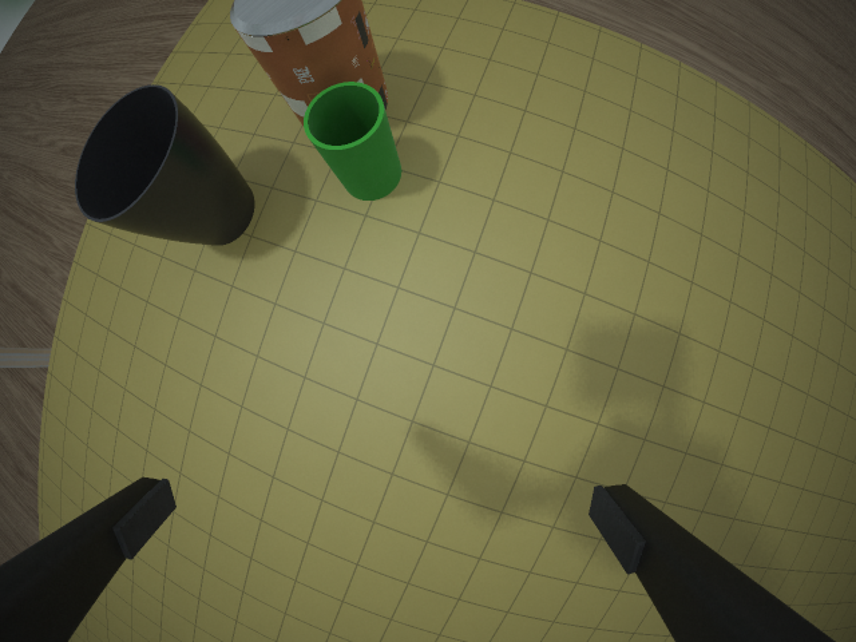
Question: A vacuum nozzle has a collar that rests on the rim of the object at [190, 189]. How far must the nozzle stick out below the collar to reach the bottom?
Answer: Around 108 mm

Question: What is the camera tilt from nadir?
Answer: Around 5 degrees

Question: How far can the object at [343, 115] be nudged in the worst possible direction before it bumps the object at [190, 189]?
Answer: Around 54 mm

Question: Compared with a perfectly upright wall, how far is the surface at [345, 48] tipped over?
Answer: Around 0 degrees

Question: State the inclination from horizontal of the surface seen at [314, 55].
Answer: Around 90 degrees

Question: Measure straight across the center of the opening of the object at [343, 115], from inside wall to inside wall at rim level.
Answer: Around 37 mm

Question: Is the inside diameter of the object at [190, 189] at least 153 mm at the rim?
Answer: No

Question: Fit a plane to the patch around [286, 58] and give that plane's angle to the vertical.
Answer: Around 0 degrees

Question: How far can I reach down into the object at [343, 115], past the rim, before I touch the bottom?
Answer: Around 72 mm

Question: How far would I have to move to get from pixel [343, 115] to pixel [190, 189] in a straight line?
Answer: Around 95 mm

